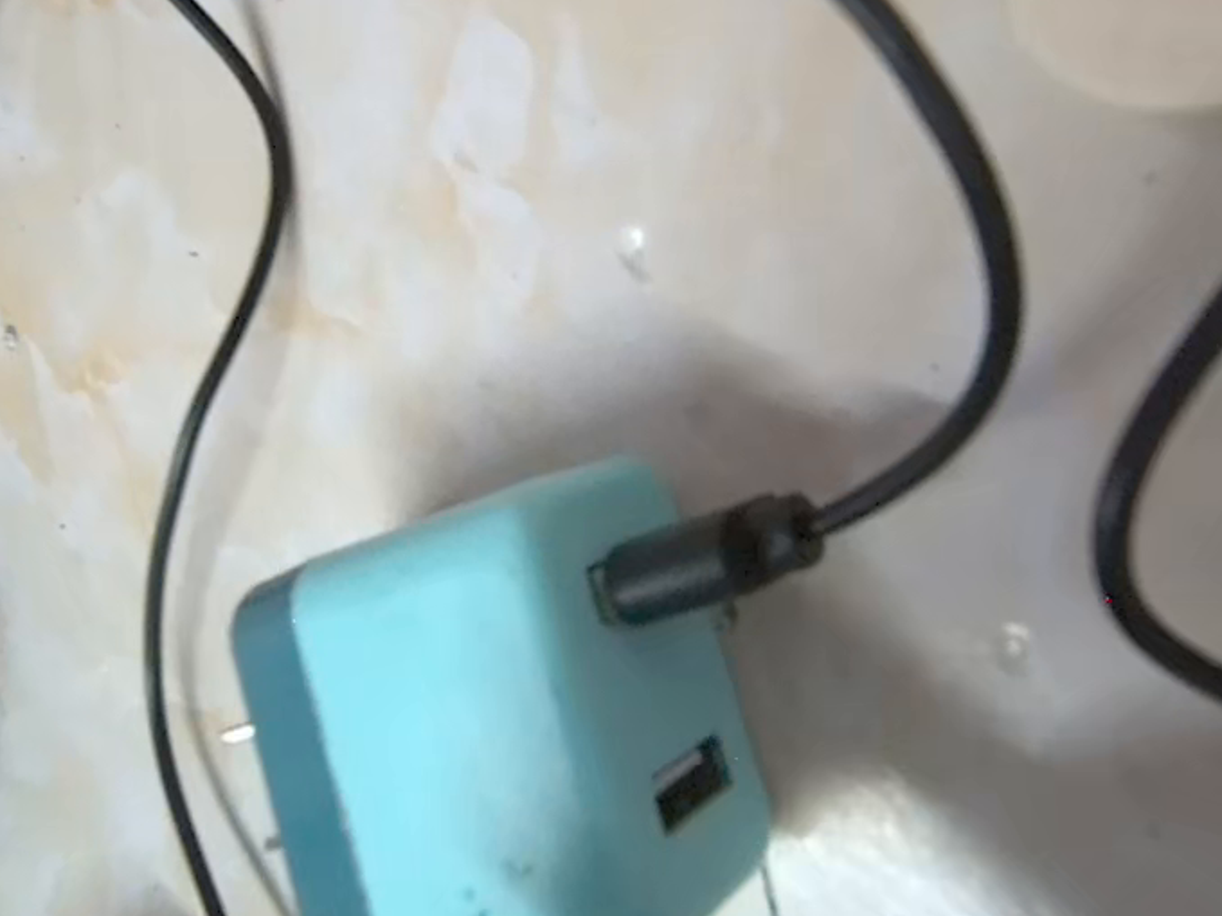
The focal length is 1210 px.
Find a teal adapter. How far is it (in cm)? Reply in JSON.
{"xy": [513, 769], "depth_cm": 10.9}
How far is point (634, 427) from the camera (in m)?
0.130
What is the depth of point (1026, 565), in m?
0.106
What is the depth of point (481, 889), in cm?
11.2
